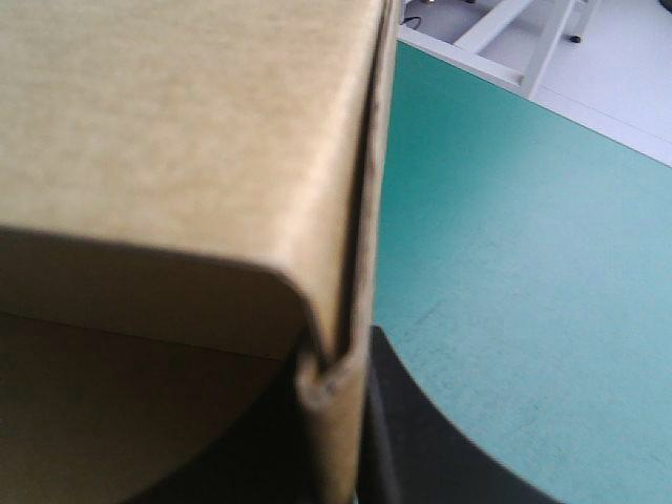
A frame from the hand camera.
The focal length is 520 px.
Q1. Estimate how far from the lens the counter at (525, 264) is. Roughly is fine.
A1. 38cm

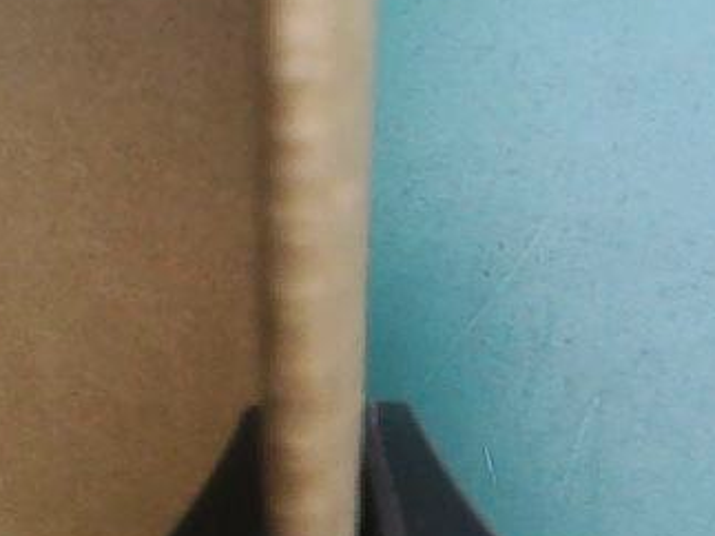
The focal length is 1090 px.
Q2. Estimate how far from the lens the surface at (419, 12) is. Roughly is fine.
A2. 37cm

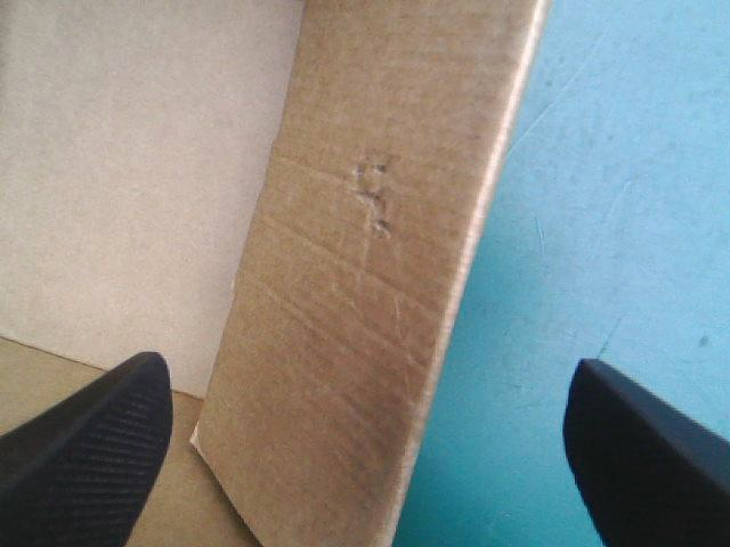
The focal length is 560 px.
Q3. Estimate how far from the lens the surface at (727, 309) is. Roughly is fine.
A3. 22cm

